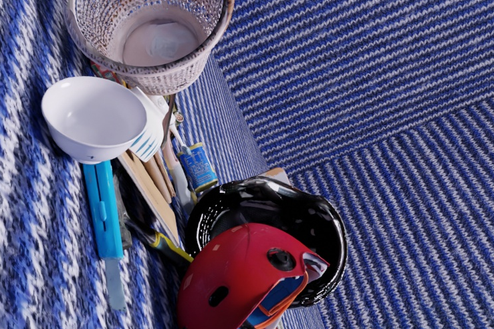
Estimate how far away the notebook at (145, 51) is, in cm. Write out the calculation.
Endpoints: (147, 9), (165, 136)
Physical size ≈ 22.6 cm
Size in pixels = sqrt((165 - 147)^2 + (136 - 9)^2) = 128 px
Focal length ≈ 610 px
Depth = focal length * physical size / size in pixels = 610 * 22.6 / 128 = 107.7 cm
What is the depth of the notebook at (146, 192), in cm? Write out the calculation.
Endpoints: (123, 153), (179, 242)
Physical size ≈ 14.8 cm
Size in pixels = sqrt((179 - 123)^2 + (242 - 153)^2) = 105 px
Depth = focal length * physical size / size in pixels = 610 * 14.8 / 105 = 86.0 cm
